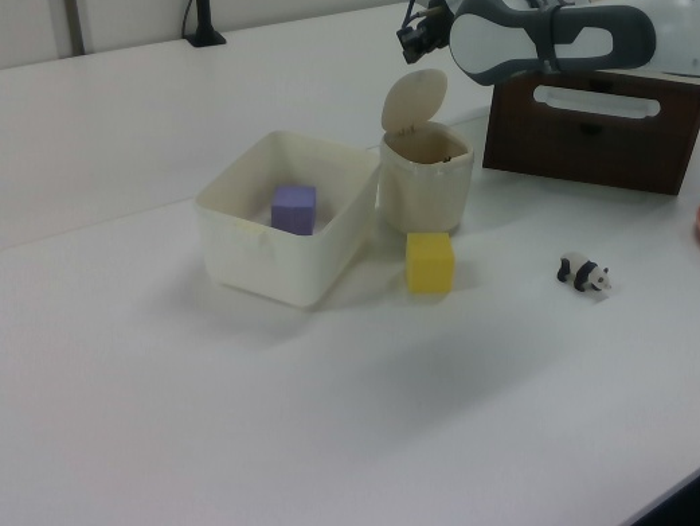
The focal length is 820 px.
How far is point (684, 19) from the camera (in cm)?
74.2
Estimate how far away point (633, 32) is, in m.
0.759
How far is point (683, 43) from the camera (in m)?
0.750
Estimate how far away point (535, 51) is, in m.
0.837
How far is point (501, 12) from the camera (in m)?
0.858
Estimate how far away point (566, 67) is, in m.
0.822
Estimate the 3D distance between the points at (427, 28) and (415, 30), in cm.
2.0
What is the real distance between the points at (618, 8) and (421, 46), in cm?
42.8
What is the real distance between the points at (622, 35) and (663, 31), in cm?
3.6
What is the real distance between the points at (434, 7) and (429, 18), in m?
0.019
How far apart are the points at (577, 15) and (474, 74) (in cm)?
15.2
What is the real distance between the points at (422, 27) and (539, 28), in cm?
30.3
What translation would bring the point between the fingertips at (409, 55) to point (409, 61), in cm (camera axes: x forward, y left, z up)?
-0.8, 0.0, -0.9
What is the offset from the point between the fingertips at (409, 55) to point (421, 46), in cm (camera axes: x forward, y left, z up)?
-5.9, -1.8, 0.3
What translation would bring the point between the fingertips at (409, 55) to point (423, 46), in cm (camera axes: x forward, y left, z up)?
-6.5, -2.2, 0.1
